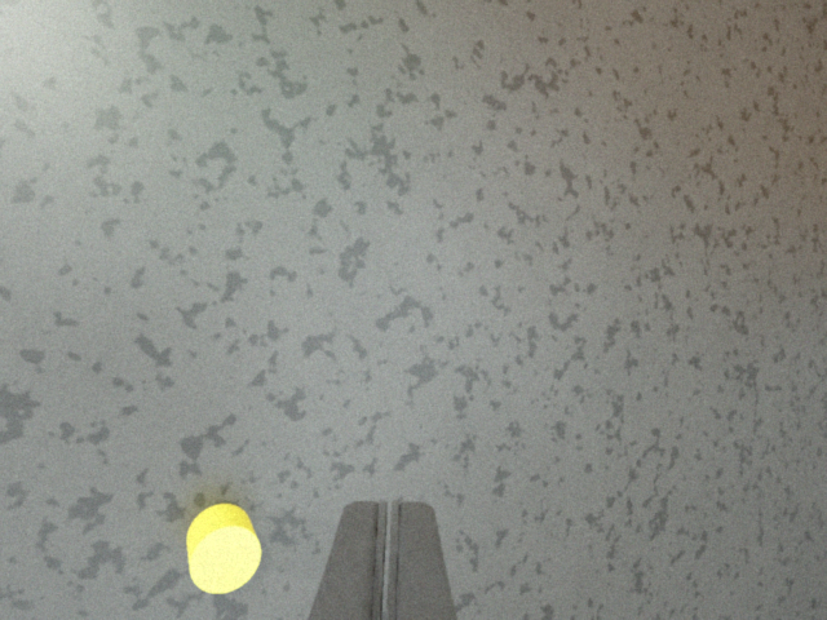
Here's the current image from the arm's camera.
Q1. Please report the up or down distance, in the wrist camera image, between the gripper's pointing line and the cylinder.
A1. down: 3.8 inches

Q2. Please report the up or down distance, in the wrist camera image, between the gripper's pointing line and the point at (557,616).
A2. down: 8.7 inches

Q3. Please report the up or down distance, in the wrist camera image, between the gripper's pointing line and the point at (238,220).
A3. up: 0.2 inches

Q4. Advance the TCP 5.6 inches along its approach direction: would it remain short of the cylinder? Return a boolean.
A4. false

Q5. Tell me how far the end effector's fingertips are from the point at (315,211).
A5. 6.3 inches

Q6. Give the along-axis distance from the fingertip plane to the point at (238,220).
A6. 5.5 inches

